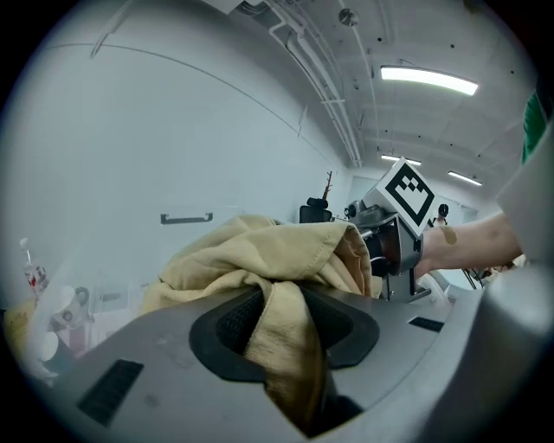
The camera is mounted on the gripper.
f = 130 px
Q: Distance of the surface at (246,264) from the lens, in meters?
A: Close to 0.091 meters.
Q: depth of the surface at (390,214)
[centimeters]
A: 11.2 centimeters.
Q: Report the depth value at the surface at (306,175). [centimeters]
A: Its depth is about 239.9 centimeters.
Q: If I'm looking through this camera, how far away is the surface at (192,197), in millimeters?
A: 1028 millimeters or so.
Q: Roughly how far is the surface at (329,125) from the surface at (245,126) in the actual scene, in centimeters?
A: Just about 244.8 centimeters.
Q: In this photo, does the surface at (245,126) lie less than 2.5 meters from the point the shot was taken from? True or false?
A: True
